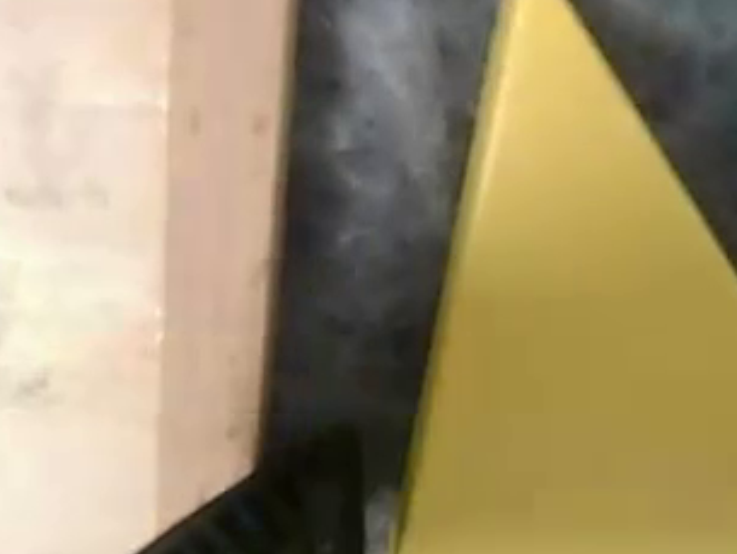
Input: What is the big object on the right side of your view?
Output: A yellow triangular piece
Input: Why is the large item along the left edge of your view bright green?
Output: It isn't green; it's pale pinkish-tan.
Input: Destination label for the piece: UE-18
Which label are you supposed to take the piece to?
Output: UE-18
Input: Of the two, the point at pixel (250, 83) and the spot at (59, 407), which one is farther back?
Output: The spot at (59, 407), by depth.
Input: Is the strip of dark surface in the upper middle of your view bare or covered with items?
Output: Bare
